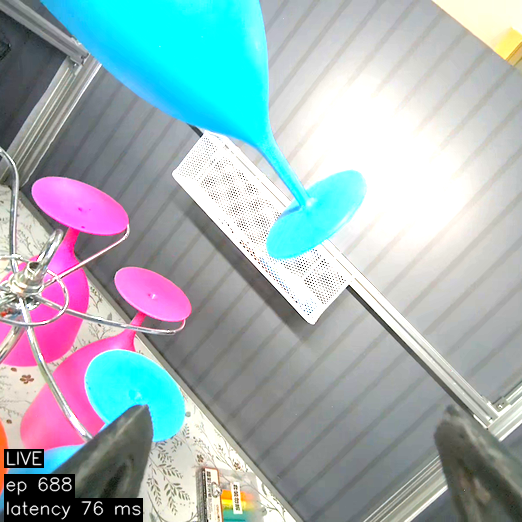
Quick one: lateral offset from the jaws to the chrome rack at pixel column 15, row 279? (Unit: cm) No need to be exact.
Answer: 19 cm left
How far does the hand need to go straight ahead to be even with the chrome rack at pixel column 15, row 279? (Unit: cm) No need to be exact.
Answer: approx. 11 cm
